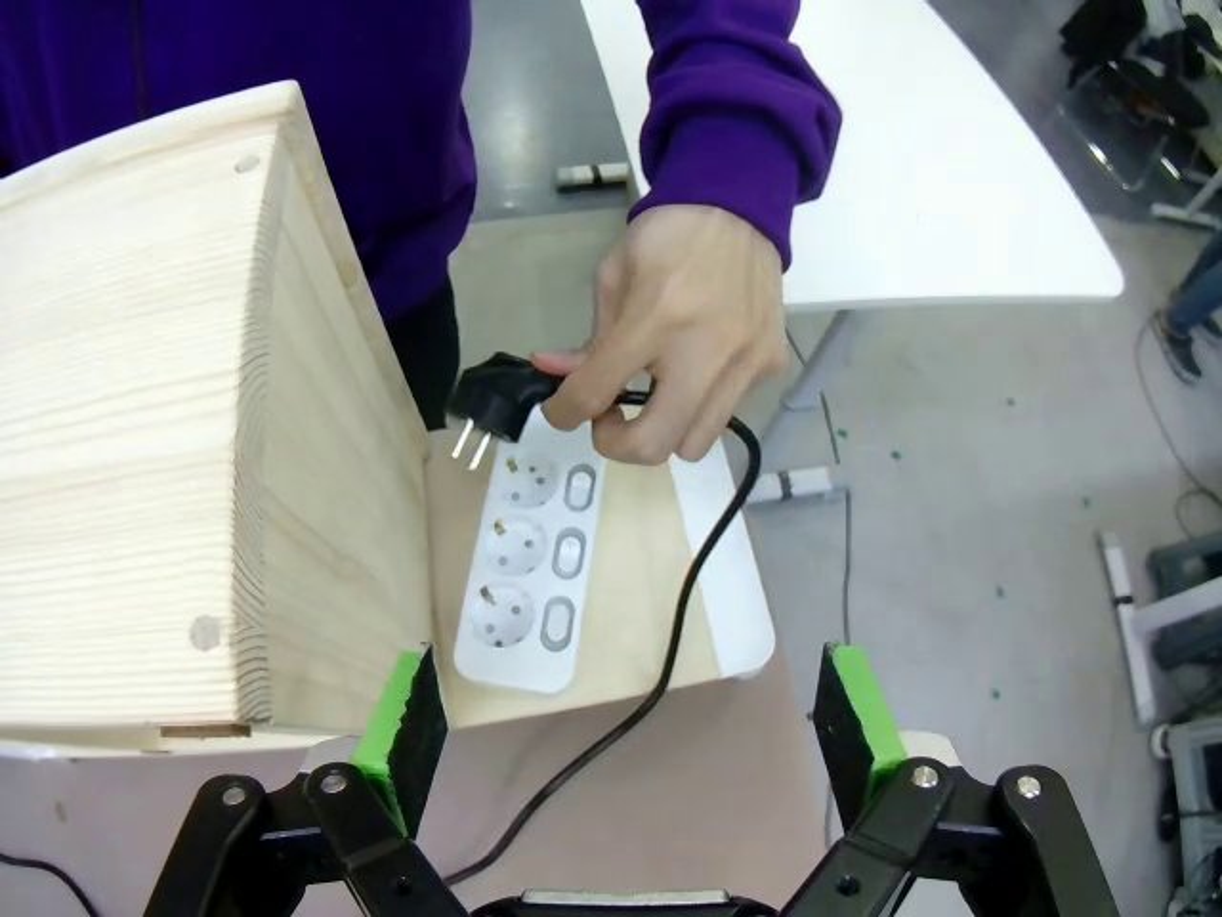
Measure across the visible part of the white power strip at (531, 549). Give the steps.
True size: about 6.7 cm
Edges: (476, 540), (589, 559)
Size in the image = sqrt((589 - 476)^2 + (559 - 540)^2) = 115 px
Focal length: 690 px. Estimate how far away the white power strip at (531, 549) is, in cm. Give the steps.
Depth = focal length * true size / size in the image = 690 * 6.7 / 115 = 40.2 cm
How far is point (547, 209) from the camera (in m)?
1.715
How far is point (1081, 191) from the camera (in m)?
1.984
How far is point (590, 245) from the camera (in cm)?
167.8
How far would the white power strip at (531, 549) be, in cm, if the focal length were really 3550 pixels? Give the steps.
Depth = focal length * true size / size in the image = 3550 * 6.7 / 115 = 206.8 cm
